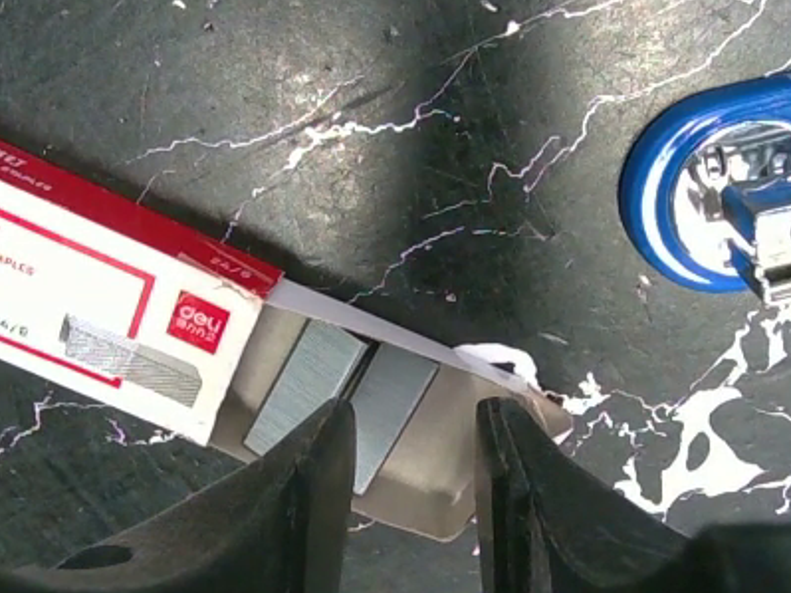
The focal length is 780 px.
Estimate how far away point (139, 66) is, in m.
0.14
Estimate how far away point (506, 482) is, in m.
0.11
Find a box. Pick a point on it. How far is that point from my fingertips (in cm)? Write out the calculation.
Where the fingertips would meet: pixel (414, 412), depth ≈ 14.9 cm
Box: pixel (16, 258), depth ≈ 14.3 cm
Ahead = object depth − fingertip depth = 14.3 − 14.9 = -0.6 cm
Right of the fingertips ≈ -7.3 cm
Down from the fingertips ≈ -2.9 cm
Distance = √(ahead² + right² + down²) = √((-0.6)² + (-7.3)² + (-2.9)²) = 7.9 cm
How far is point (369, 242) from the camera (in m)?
0.15
